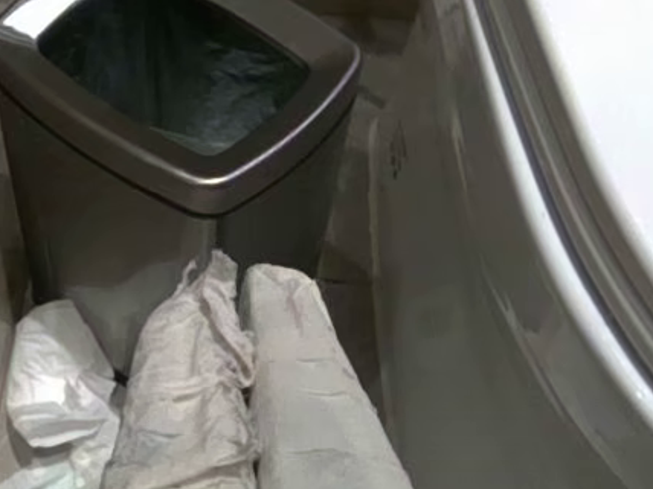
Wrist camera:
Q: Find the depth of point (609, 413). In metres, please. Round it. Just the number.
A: 0.42
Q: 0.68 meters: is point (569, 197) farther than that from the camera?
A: no
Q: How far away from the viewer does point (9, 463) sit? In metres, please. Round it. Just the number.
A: 0.79
